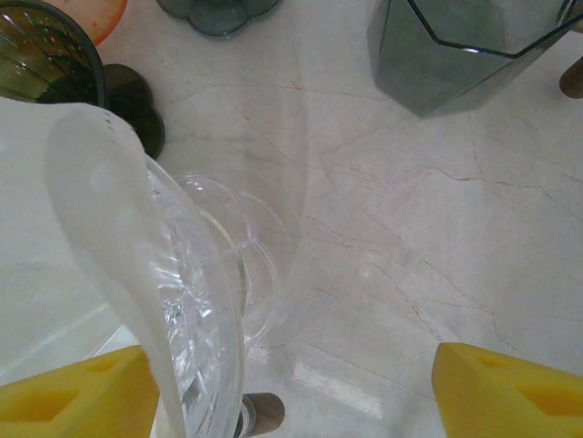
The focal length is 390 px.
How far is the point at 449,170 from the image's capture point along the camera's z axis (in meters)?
0.25

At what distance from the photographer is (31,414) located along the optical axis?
70mm

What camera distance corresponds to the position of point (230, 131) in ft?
0.88

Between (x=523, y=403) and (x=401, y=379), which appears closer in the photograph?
(x=523, y=403)

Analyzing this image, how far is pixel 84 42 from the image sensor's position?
191mm

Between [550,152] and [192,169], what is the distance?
0.24 meters

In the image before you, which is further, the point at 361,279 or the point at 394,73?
the point at 361,279

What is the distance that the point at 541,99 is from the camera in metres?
0.24

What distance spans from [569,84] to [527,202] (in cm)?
7.2

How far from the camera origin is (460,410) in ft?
0.26

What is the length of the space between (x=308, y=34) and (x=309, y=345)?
0.692ft

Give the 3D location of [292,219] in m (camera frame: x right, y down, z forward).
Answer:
(0.001, 0.001, 0.265)

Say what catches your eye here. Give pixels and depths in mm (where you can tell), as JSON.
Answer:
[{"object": "grey faceted cup", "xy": [460, 40]}, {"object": "dark green dripper", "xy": [36, 49], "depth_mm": 222}, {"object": "filter", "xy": [105, 208]}]

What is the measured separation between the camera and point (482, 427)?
0.07 meters

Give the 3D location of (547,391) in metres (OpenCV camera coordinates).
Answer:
(0.046, 0.031, 0.070)

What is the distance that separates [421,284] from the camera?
0.26 metres

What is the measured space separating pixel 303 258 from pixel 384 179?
76mm
